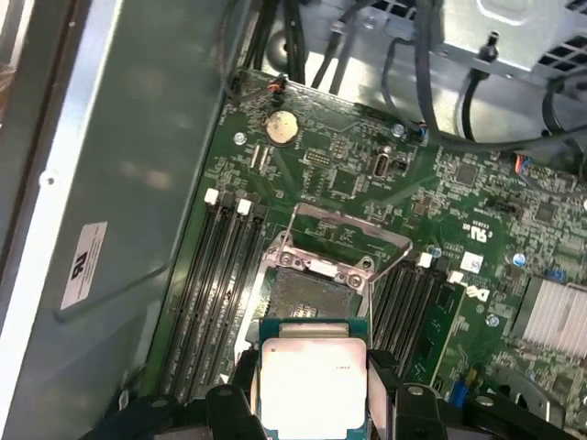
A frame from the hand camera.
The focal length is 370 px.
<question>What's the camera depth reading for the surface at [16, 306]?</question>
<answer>88mm</answer>
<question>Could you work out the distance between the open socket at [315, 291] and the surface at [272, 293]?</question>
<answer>27mm</answer>
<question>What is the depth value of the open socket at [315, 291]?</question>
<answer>236mm</answer>
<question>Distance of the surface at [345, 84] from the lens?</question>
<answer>246mm</answer>
